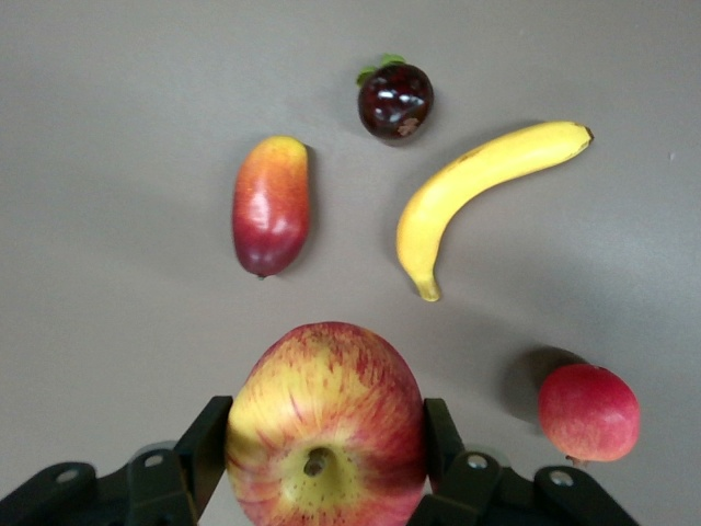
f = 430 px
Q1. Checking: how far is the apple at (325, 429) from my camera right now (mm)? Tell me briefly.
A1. The depth is 128 mm.

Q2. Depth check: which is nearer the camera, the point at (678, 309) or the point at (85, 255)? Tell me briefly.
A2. The point at (678, 309) is closer.

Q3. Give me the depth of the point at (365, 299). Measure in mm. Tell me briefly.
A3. Around 405 mm.

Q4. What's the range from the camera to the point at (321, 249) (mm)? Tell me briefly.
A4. That's 402 mm.

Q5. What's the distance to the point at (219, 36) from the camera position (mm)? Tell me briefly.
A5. I'd estimate 380 mm.

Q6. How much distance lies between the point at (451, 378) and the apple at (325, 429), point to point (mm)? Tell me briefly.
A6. Just about 303 mm.

